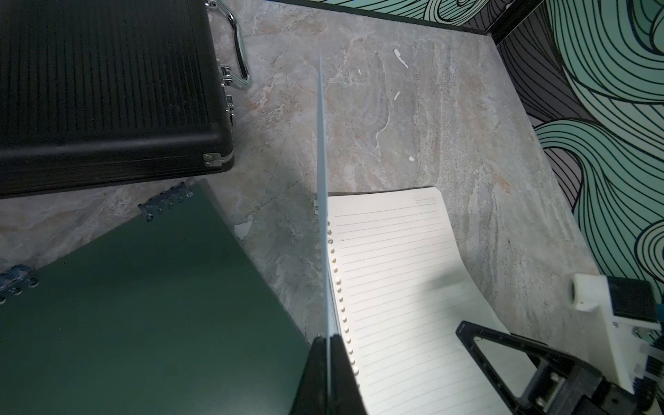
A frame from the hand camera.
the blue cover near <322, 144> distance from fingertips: 21.9 cm
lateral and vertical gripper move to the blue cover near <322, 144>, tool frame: left 0.7 cm; up 2.9 cm
